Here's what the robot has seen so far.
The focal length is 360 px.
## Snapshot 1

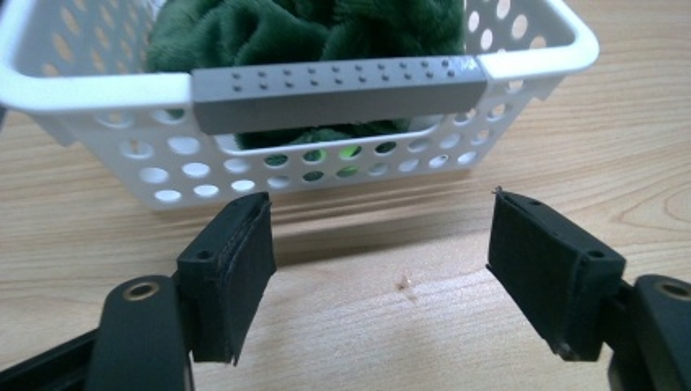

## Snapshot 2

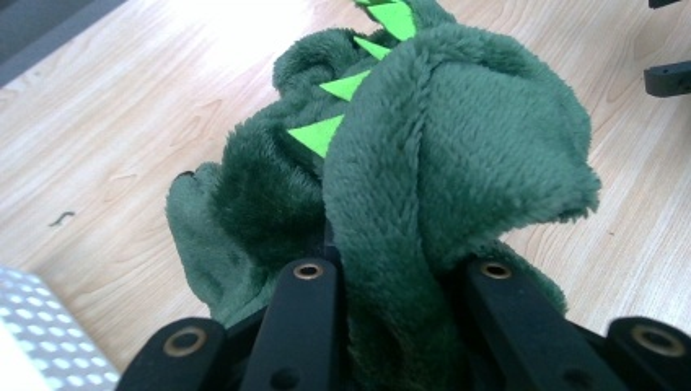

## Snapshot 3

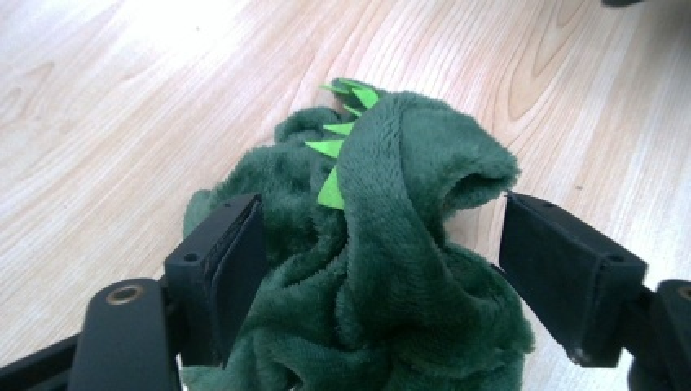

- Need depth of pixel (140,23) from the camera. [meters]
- 0.241 m.
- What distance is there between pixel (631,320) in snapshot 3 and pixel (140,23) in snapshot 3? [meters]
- 0.297 m.
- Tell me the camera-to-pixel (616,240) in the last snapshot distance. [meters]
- 0.191 m.
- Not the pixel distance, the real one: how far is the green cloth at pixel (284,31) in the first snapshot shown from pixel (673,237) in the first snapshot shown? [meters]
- 0.202 m.
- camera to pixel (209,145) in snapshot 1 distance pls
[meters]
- 0.115 m.
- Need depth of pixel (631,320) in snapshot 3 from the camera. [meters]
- 0.065 m.
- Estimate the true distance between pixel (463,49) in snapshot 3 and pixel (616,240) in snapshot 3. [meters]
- 0.147 m.
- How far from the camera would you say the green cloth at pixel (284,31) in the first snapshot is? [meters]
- 0.141 m.
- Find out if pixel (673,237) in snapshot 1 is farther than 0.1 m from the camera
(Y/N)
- Y.
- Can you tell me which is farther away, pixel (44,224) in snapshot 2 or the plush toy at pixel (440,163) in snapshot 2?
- Pixel (44,224) in snapshot 2.
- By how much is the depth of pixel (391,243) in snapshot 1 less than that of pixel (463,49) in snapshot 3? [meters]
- 0.083 m.
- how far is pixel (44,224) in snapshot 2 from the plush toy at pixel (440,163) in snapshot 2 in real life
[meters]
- 0.340 m.
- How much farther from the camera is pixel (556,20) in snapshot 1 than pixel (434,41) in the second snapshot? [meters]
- 0.045 m.
